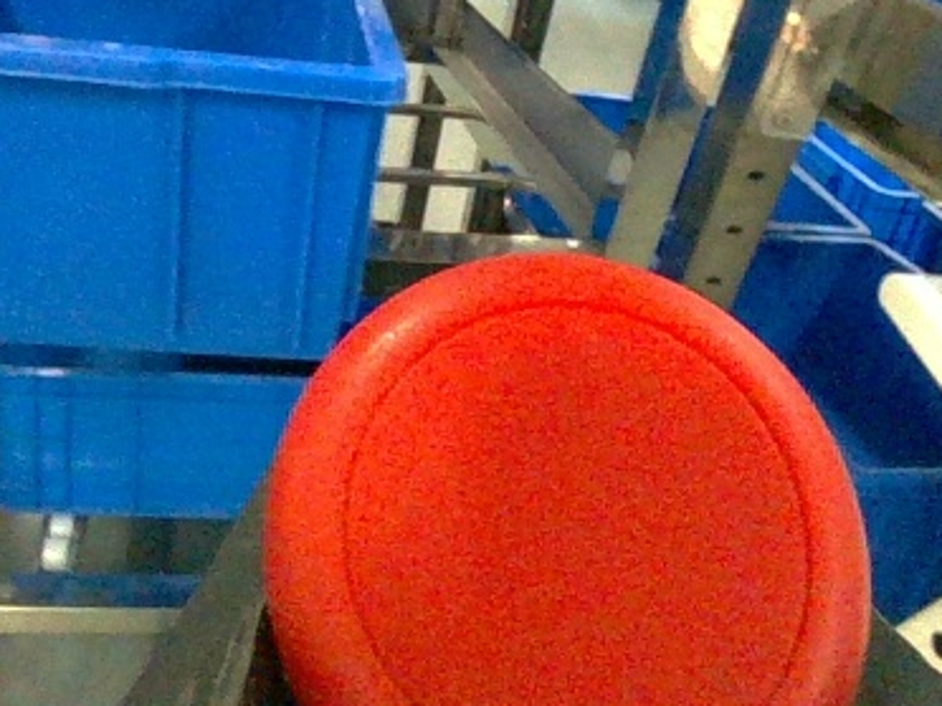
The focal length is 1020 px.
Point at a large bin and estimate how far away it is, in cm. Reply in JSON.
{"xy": [46, 168], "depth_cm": 50.0}
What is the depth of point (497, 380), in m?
0.066
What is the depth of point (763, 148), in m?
0.747
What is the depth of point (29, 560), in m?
1.228
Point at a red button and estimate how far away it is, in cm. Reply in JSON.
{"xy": [573, 535], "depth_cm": 6.4}
